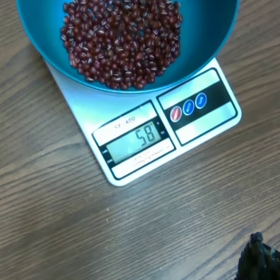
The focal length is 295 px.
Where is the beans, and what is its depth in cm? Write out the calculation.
Position in the image: (122, 36)
Edge pixels: (61, 38), (179, 38)
Size in pixels = 179 − 61 = 118 px
Physical size ≈ 11.1 cm
Distance from the camera = focal length × physical size / size in pixels = 295 × 11.1 / 118 = 27.8 cm
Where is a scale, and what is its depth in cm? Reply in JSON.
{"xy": [87, 110], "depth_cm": 29.0}
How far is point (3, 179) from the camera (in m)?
0.30
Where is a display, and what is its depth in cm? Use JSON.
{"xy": [138, 134], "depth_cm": 29.1}
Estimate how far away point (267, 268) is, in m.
0.08
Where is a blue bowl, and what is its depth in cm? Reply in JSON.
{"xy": [36, 24], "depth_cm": 23.8}
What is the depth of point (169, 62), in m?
0.27
